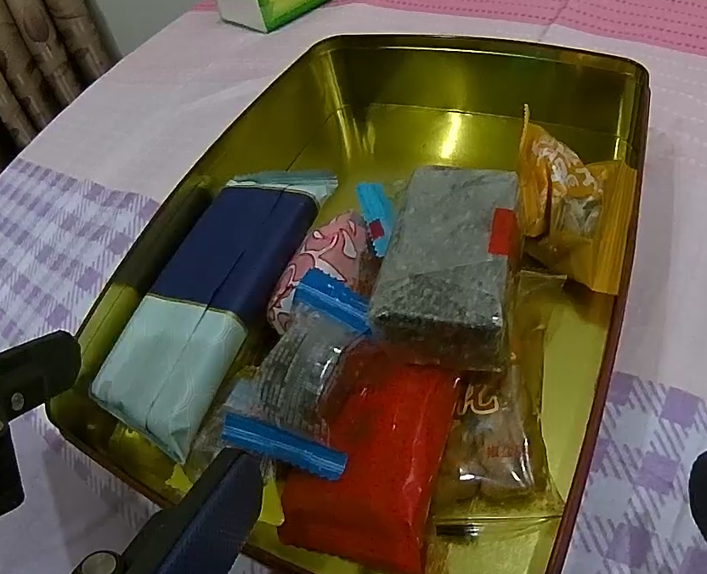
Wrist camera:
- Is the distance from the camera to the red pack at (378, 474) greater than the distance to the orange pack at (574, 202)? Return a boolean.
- false
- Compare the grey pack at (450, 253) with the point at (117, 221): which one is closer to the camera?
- the grey pack at (450, 253)
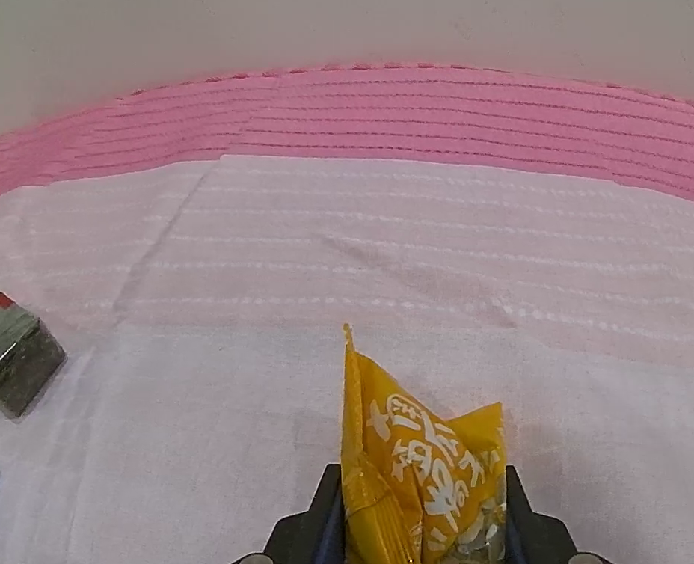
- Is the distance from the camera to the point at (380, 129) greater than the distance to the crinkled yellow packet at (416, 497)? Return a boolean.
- true
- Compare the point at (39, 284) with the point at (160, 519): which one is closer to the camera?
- the point at (160, 519)
